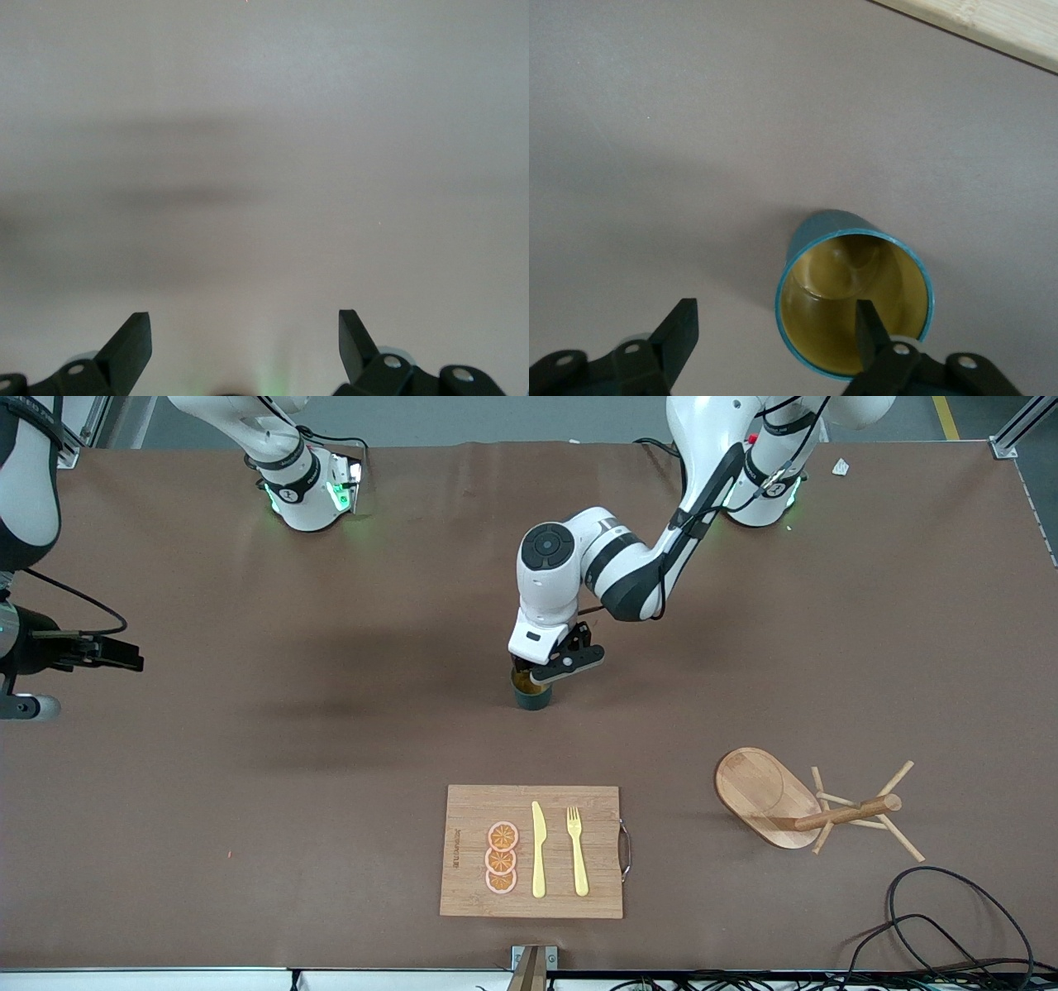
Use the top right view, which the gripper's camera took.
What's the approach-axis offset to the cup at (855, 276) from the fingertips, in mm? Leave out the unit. 96
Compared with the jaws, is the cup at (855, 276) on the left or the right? right
